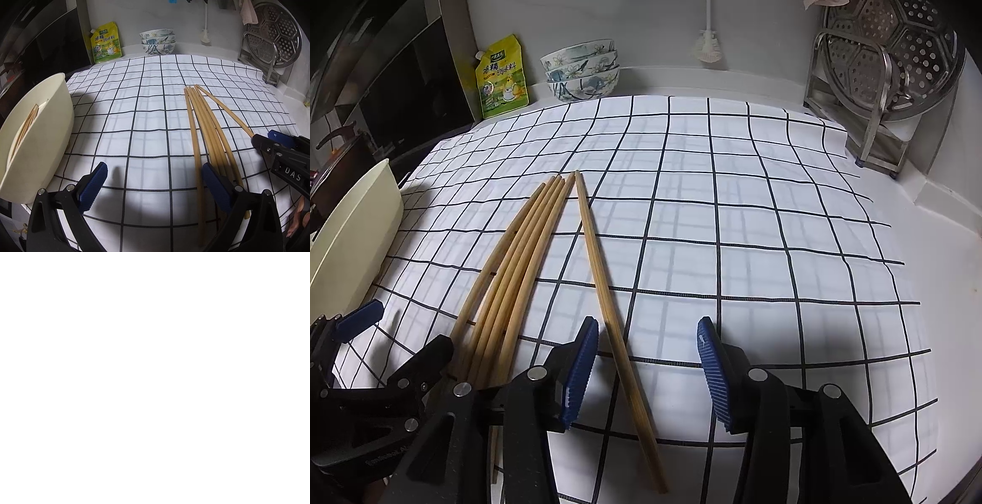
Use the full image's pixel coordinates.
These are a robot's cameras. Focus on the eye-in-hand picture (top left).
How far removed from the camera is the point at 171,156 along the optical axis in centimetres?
13.1

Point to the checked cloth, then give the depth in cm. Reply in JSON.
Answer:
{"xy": [147, 100], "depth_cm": 19.8}

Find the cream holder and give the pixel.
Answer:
(44,139)

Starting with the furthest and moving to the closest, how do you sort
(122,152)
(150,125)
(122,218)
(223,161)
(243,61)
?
(243,61)
(150,125)
(122,152)
(223,161)
(122,218)

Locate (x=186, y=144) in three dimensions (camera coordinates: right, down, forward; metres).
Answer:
(0.038, 0.018, 0.140)

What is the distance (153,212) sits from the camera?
93 millimetres

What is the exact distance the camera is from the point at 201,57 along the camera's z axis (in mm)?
283

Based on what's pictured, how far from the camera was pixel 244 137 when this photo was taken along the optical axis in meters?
0.14

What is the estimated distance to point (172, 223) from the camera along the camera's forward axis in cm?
8.5

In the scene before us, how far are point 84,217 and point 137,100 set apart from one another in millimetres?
192

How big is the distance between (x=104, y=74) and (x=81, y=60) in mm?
216

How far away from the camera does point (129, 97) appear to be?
0.679ft

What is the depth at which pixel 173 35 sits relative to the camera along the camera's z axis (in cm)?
28.5

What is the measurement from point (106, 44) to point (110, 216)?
1.750ft

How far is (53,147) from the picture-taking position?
106 millimetres

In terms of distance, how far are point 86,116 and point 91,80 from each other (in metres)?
0.16

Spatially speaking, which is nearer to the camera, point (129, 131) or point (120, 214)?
point (120, 214)

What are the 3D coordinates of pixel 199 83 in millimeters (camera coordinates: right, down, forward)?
(93, -97, 226)

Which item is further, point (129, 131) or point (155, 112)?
point (155, 112)
